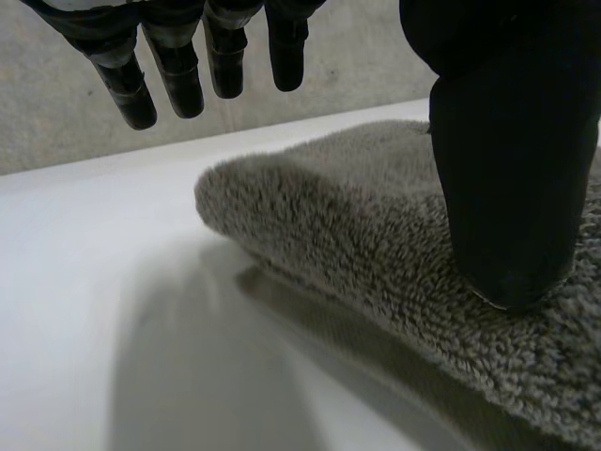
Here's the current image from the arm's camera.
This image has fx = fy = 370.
The spot at column 406, row 51 from the spot at column 102, row 273, distance? (Unit: cm) Round it.
67cm
What is the Euclidean distance between the spot at column 192, row 147 and the spot at column 399, row 52? (Unit: cm) Round it.
44cm
What distance separates the spot at column 340, row 19 from the spot at column 22, row 120? (Unit: cm) Round it.
55cm
